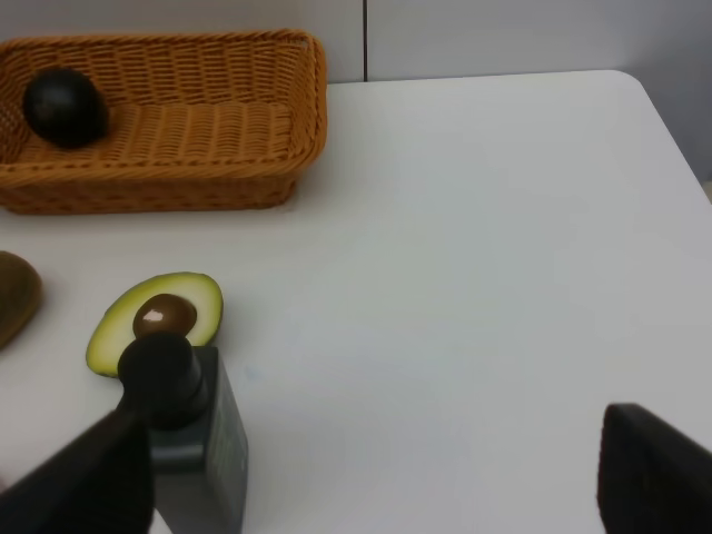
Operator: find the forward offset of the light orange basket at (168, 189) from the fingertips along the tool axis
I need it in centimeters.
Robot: 40 cm forward.
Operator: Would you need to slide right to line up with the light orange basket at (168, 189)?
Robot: Nope.
